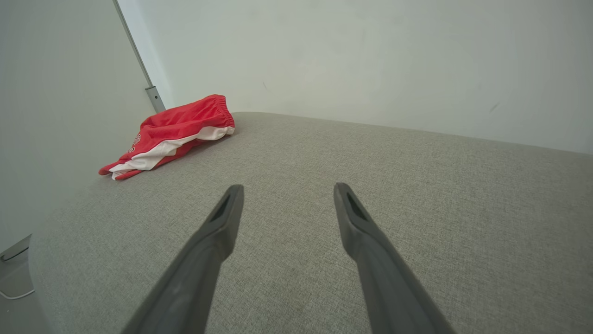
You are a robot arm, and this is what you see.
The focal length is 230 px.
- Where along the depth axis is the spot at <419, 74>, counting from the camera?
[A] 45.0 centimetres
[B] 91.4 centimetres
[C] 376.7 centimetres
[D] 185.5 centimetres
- [A]
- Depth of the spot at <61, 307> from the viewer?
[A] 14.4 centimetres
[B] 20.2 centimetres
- [B]
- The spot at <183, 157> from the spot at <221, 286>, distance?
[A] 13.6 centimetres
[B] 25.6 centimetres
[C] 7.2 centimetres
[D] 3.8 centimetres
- [B]
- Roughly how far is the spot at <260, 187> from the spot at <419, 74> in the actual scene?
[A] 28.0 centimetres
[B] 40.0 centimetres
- [B]
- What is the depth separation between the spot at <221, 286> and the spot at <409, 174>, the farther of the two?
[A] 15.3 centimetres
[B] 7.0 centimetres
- [B]
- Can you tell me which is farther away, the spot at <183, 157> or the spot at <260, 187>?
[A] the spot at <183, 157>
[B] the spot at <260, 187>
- [A]
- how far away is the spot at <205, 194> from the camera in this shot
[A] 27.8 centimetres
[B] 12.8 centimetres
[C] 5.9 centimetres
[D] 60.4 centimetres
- [A]
